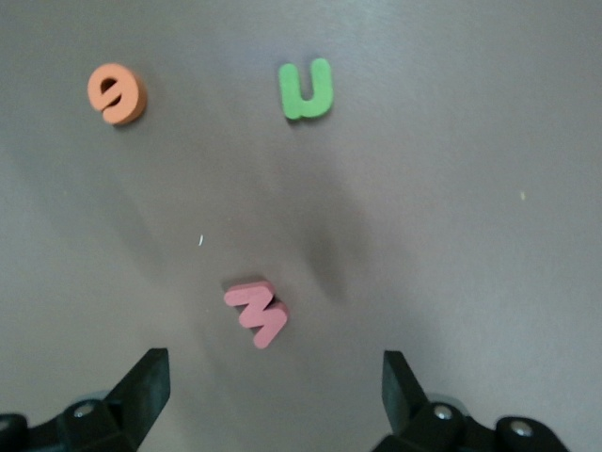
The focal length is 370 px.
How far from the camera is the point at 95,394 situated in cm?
21.8

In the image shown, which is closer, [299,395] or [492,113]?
[492,113]

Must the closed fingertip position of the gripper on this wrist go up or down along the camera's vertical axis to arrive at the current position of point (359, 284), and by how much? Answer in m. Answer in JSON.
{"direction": "up", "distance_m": 0.030}

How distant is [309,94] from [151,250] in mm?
116

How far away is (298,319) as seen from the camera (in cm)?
19.6

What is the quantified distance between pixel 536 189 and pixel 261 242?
136 mm

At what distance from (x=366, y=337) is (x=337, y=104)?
120 mm

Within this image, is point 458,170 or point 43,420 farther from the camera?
point 43,420

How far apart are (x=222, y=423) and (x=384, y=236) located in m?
0.146

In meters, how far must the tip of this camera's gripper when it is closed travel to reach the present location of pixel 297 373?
0.045

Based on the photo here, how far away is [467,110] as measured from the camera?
16.7 cm

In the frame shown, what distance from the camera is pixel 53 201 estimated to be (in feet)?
0.640

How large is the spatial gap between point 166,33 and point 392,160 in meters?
0.124

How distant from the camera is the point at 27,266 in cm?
20.5

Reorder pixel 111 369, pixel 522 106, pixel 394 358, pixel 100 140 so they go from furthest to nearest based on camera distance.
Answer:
1. pixel 111 369
2. pixel 100 140
3. pixel 522 106
4. pixel 394 358

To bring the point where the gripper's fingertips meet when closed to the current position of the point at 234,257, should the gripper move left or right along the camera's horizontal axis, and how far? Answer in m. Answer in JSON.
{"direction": "left", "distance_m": 0.025}

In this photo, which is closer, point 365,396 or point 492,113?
point 492,113

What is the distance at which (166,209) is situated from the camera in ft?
0.623

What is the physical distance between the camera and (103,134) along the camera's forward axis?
18.5 cm

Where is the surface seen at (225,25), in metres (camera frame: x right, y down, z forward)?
(-0.036, -0.094, 0.169)

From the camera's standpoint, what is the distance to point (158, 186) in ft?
0.616

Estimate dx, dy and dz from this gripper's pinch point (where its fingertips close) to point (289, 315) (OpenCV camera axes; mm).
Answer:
(3, -12, 32)

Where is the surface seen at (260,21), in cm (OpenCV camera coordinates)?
(-2.0, -9.5, 16.7)

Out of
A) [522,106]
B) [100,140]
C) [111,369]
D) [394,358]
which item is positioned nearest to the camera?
[394,358]

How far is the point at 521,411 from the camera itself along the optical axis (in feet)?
0.639

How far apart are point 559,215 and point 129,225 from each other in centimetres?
21.6

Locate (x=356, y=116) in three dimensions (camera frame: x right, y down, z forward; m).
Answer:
(0.025, -0.052, 0.172)
